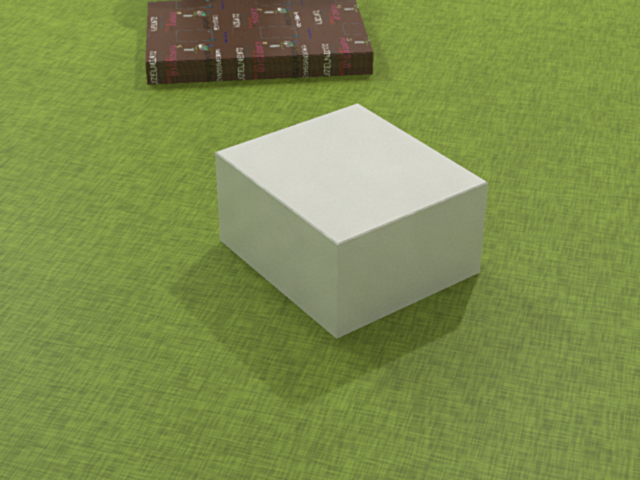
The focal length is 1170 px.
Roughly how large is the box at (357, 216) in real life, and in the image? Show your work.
Actual size ≈ 15.8 cm
Edges: (240, 257), (477, 176)
Size in pixels = sqrt((477 - 240)^2 + (257 - 176)^2) = 250 px
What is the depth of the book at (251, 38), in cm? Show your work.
Actual size ≈ 18.4 cm
Edges: (146, 43), (366, 33)
Size in pixels = sqrt((366 - 146)^2 + (43 - 33)^2) = 220 px
Distance = focal length * actual size / size in pixels = 1170 * 18.4 / 220 = 97.9 cm
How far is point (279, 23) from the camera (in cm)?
100.2
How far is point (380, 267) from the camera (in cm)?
66.8
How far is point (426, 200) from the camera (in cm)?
67.4
